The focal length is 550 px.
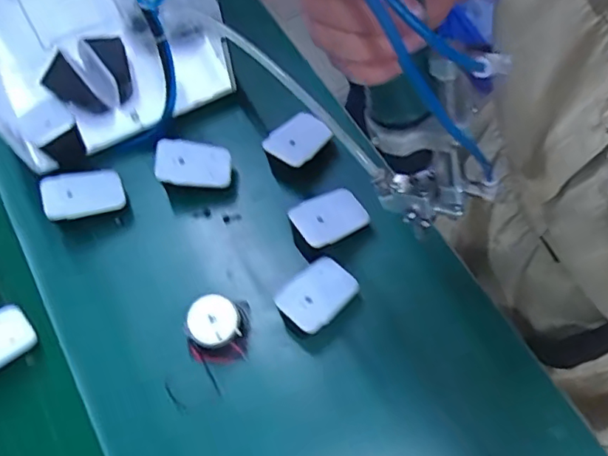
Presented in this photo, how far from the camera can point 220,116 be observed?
590 millimetres

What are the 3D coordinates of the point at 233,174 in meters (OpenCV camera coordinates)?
(-0.071, -0.055, 0.562)

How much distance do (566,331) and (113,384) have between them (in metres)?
0.37

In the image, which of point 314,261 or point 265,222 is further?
point 265,222

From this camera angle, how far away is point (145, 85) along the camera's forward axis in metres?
0.64

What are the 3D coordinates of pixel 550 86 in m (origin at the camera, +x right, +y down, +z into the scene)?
(0.129, -0.074, 0.287)

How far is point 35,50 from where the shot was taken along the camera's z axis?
597mm

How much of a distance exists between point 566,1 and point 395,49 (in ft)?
0.31

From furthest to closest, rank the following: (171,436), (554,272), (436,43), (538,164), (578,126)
(171,436)
(554,272)
(538,164)
(578,126)
(436,43)

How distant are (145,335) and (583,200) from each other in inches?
14.48

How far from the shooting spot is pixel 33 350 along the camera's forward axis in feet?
1.61

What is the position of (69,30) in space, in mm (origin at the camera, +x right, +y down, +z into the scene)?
(-251, -211, 595)

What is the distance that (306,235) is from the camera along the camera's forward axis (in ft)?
1.61

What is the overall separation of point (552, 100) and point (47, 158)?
450mm

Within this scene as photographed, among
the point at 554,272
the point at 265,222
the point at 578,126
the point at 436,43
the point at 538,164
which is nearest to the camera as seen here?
the point at 436,43

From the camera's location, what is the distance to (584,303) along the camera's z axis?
374 mm

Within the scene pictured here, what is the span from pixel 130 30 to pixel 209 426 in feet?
1.34

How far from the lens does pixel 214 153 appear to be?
54.7 centimetres

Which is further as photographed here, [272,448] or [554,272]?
[272,448]

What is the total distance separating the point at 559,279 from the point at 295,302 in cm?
20.4

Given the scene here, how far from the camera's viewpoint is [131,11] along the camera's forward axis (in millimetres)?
565

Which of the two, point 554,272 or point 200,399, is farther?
point 200,399

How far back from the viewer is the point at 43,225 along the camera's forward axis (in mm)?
530
